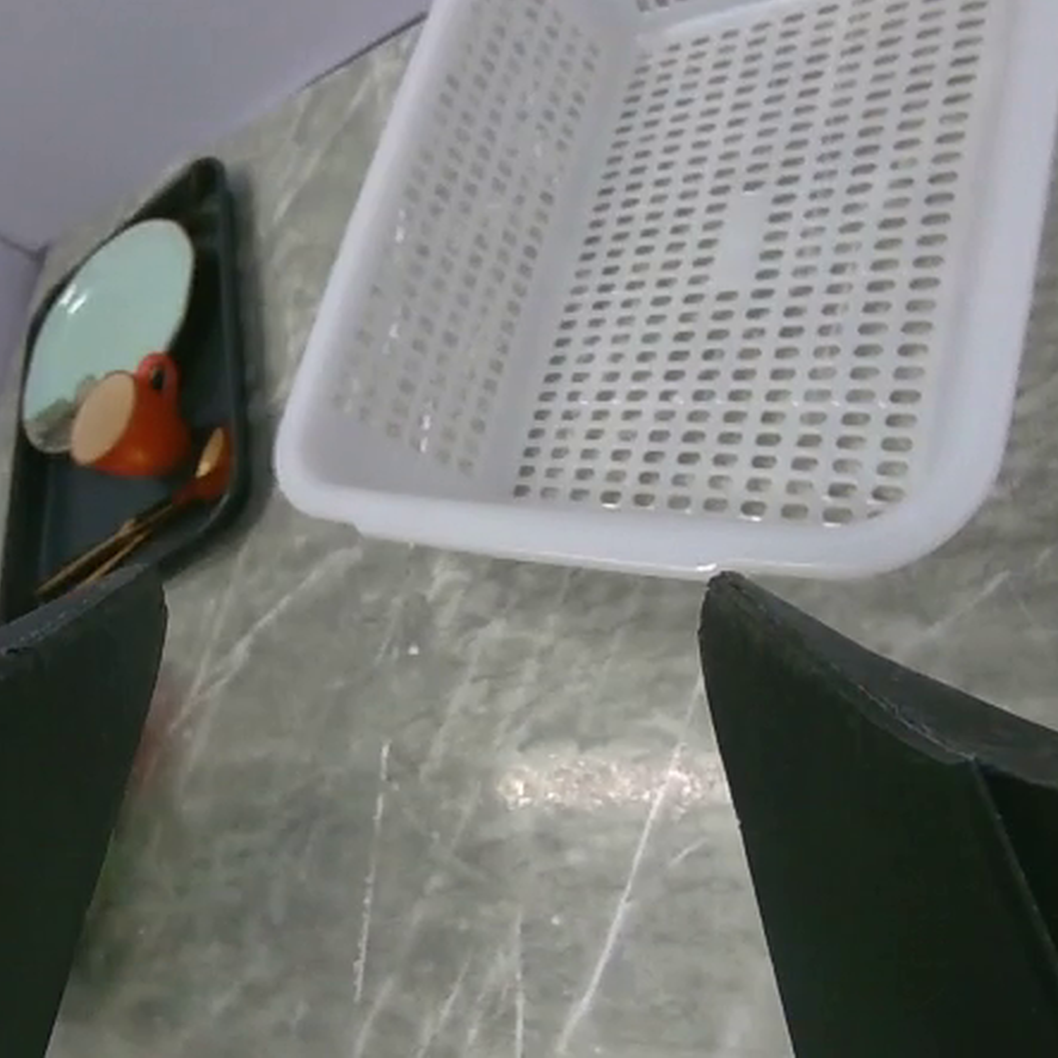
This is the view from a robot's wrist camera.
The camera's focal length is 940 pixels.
**Question:** After exchanging the two side halves of this picture, would the left half contain the orange cup?
**Answer:** no

**Question:** Would a small pan to the right move the orange cup closer to the edge of the picture?
**Answer:** yes

